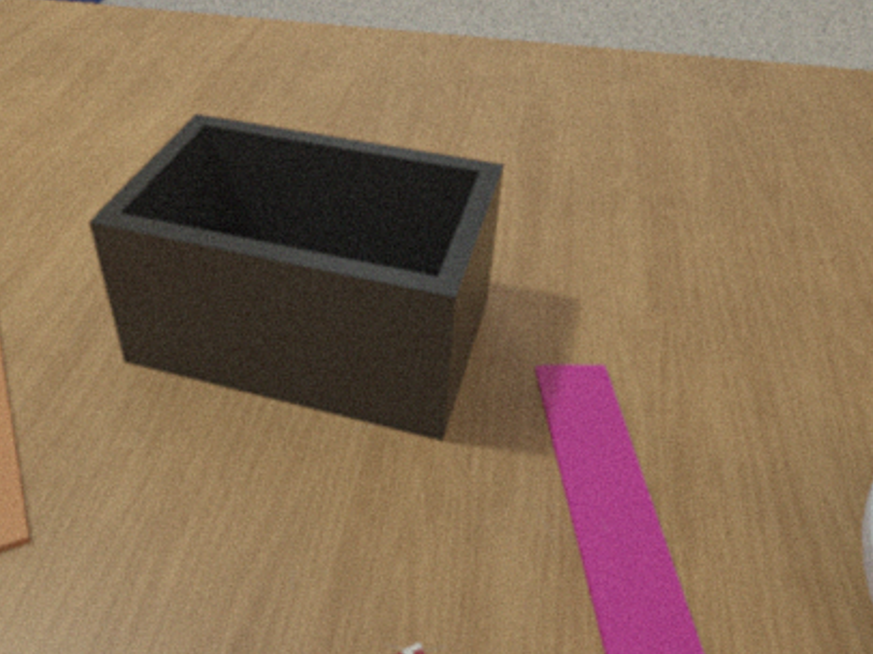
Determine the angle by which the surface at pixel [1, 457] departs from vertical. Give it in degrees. 90°
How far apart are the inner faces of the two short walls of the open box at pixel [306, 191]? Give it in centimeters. 11.4 cm
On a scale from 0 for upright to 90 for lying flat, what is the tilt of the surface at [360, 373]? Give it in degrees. 0°
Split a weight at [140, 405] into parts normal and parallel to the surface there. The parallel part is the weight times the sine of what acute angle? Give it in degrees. 0°
